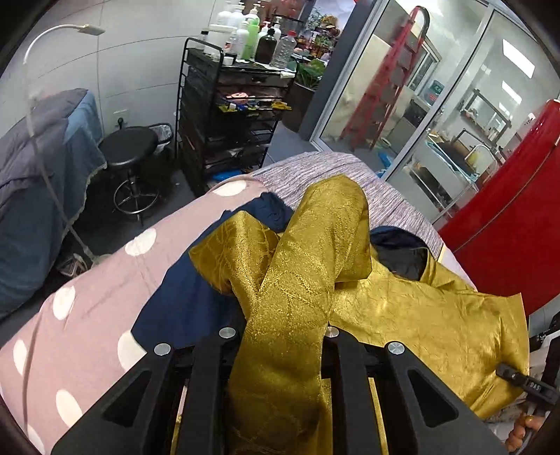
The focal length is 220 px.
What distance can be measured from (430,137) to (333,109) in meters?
0.829

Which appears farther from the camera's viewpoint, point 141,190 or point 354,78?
point 354,78

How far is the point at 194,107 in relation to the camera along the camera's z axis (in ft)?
2.344

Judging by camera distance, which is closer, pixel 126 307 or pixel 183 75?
pixel 126 307

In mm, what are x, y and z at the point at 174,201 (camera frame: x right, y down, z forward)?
(-577, -180, 1077)

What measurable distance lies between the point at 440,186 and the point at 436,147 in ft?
0.956

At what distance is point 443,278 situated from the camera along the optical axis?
0.240 meters

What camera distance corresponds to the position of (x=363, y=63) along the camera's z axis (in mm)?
1174

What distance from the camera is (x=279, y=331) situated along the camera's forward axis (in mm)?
77

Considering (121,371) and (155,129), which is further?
(155,129)

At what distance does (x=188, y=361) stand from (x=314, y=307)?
0.056 meters

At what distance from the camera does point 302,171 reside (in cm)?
41.6

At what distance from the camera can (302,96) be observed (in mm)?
1719

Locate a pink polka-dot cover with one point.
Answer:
[88,315]

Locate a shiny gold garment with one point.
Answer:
(420, 322)

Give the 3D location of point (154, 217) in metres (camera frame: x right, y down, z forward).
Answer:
(-0.660, -0.087, 0.998)

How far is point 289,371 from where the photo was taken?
67mm

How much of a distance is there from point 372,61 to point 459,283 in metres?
1.806

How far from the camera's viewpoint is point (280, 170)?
1.373ft
